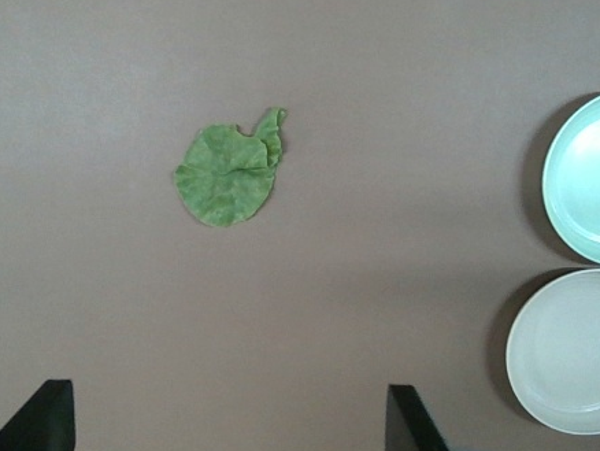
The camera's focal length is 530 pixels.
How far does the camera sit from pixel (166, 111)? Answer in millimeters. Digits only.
580

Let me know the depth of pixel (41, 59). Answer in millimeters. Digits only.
562

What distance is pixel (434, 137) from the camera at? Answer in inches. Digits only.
23.8

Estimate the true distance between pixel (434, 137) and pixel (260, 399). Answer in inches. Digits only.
14.5

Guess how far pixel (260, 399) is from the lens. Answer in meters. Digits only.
0.639

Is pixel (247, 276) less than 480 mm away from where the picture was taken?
No.

